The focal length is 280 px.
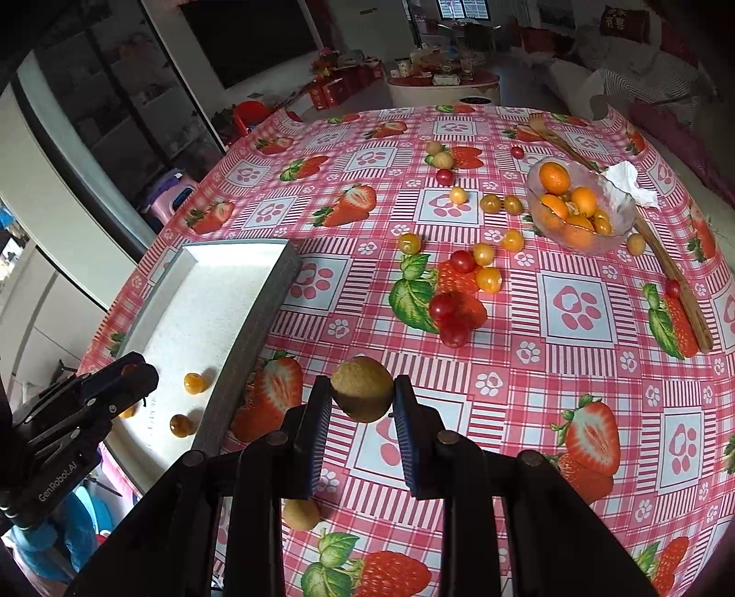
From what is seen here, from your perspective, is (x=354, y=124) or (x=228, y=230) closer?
(x=228, y=230)

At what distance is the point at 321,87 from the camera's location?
2266 millimetres

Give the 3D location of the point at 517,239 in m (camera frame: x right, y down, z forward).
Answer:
(0.143, -0.068, 0.222)

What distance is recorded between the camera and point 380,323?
0.770 ft

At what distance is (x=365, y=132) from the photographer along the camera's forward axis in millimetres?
463

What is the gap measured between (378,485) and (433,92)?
1730mm

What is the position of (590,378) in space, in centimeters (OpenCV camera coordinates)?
(17.4, 4.9, 15.7)

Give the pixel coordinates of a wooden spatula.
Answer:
(666, 266)

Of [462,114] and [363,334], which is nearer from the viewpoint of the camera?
[363,334]

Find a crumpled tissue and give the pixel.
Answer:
(626, 181)

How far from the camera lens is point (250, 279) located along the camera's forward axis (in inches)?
12.00

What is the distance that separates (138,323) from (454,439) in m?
0.389

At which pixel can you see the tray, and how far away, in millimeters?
(202, 303), 309 millimeters

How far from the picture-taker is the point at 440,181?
1.007ft

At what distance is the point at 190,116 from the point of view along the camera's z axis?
1.348 m

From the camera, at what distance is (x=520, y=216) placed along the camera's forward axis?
0.258m

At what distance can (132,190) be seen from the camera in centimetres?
114.5

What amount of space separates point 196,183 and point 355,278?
1512mm

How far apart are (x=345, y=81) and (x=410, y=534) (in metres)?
3.603

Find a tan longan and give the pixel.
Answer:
(362, 388)
